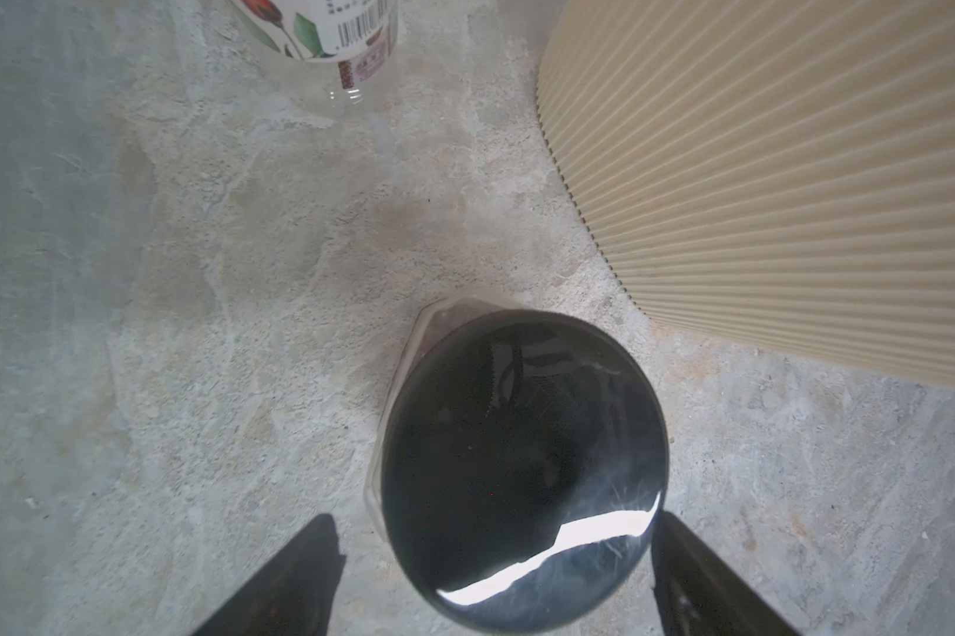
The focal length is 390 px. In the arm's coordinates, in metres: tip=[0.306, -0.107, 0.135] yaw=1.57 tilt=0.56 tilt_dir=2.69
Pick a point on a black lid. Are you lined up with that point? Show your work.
Black lid: pixel (524, 476)
Spot straight below the gripper: (498, 524)
Gap right in the picture ≈ 0.007 m
Gap up in the picture ≈ 0.011 m
Picture right, in the arm's axes = (cos(yaw), sin(yaw)) = (cos(1.57), sin(1.57)) = (0.001, 1.000)
Picture up, in the arm's axes = (-sin(yaw), cos(yaw)) = (-1.000, 0.001)
Move = gap right × picture right + gap up × picture up = 0.007 × (0.001, 1.000) + 0.011 × (-1.000, 0.001) = (-0.011, 0.007) m
Goal = tip + move = (0.306, -0.107) + (-0.011, 0.007) = (0.295, -0.100) m
Distance to move = √((-0.011)² + 0.007²) = 0.013 m
Lined up (within 0.02 m)? 0.013 < 0.02, so yes
